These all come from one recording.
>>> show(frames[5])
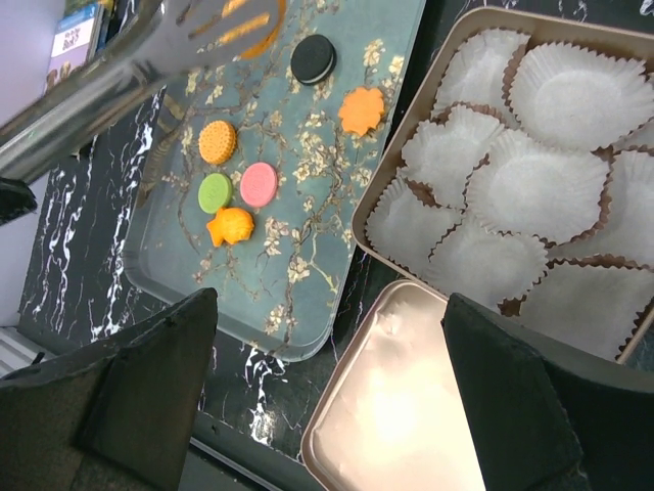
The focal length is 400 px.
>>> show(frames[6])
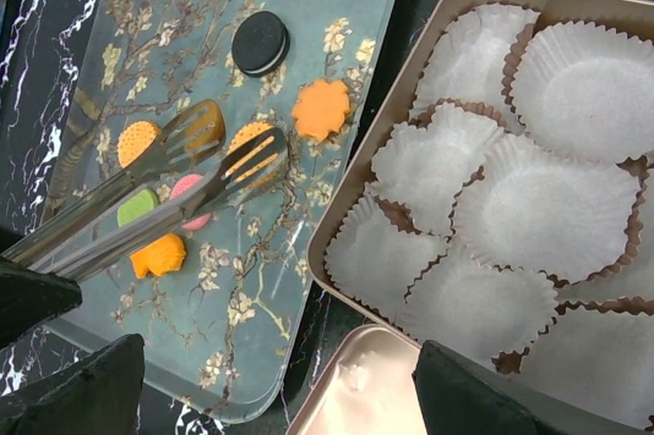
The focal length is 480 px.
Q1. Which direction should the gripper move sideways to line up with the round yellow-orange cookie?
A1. Left

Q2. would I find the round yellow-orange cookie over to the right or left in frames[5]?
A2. Left

